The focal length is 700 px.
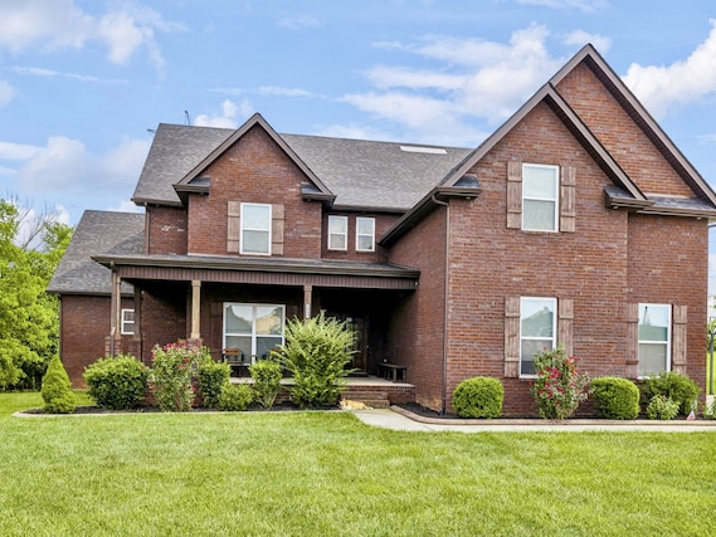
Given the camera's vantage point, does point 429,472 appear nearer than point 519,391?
Yes

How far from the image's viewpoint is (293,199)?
769 inches

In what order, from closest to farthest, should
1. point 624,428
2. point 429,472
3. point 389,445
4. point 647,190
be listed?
1. point 429,472
2. point 389,445
3. point 624,428
4. point 647,190

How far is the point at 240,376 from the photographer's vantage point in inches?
742

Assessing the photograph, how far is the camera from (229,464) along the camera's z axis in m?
8.71

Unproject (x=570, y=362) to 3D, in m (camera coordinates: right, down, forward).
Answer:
(4.39, 1.95, 14.40)

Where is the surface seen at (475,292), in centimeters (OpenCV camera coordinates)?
(251, 51, 1497)

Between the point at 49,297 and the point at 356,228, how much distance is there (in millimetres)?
21105

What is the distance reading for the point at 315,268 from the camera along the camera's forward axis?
55.9ft

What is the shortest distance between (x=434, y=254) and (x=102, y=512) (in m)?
10.6

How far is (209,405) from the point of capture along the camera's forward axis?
15.5 metres

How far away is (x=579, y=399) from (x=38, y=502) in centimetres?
1068

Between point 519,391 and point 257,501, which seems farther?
point 519,391

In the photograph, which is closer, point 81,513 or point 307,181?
point 81,513

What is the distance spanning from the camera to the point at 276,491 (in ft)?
24.4

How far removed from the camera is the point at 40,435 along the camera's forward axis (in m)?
11.0

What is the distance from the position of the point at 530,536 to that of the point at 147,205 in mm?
16220

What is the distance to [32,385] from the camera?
31382 millimetres

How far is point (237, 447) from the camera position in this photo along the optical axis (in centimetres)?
997

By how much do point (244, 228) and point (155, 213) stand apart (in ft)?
9.31

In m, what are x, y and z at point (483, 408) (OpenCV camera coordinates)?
(2.53, 2.81, 14.06)

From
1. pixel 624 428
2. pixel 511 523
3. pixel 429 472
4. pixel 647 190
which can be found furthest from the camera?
pixel 647 190

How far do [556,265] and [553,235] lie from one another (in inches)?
26.3
